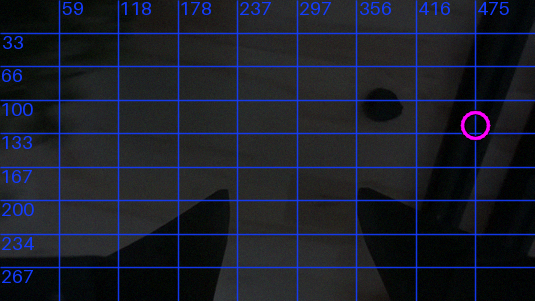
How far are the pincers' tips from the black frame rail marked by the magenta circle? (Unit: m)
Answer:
around 0.152 m
